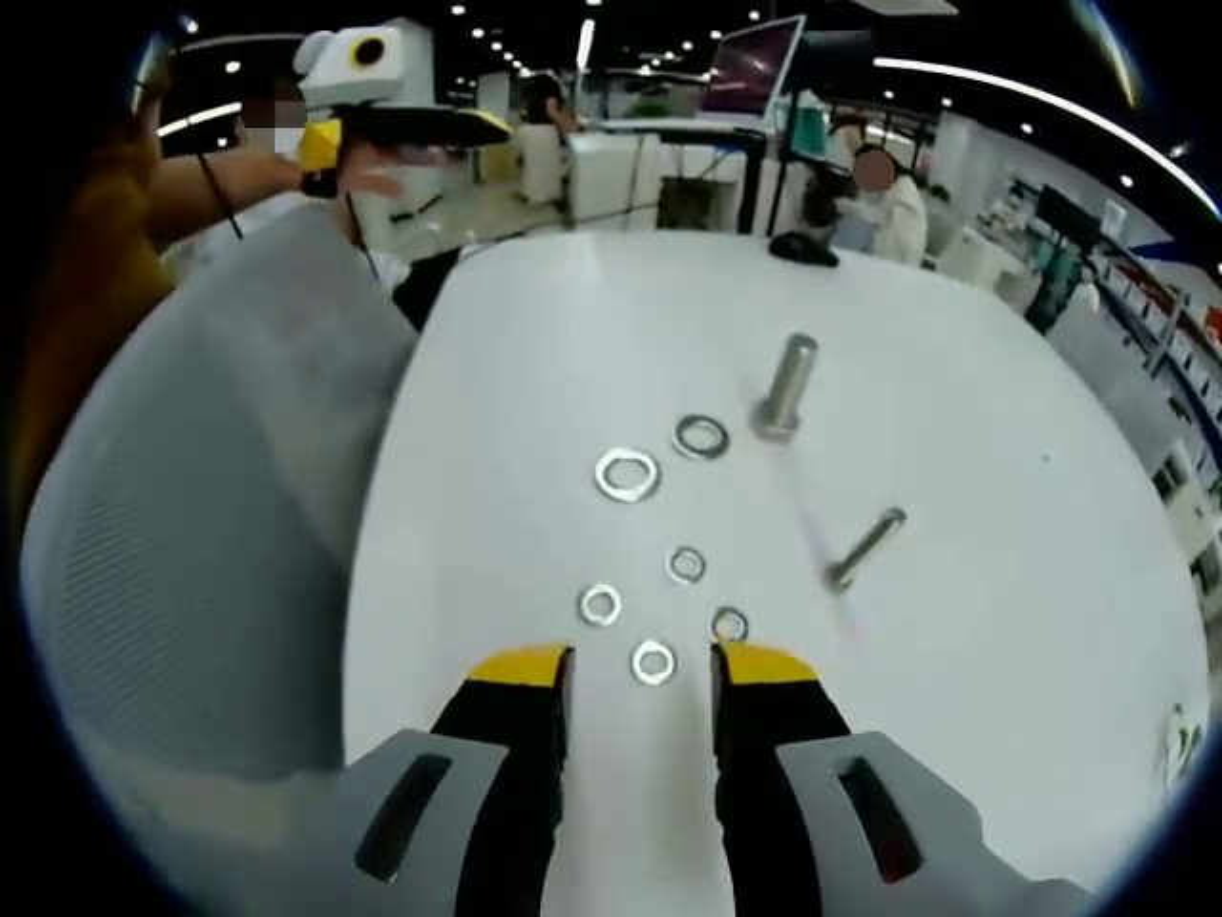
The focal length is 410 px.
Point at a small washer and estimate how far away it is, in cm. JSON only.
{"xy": [621, 457], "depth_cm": 22.1}
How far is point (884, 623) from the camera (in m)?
0.157
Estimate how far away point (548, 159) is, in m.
2.839
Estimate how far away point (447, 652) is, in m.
0.149
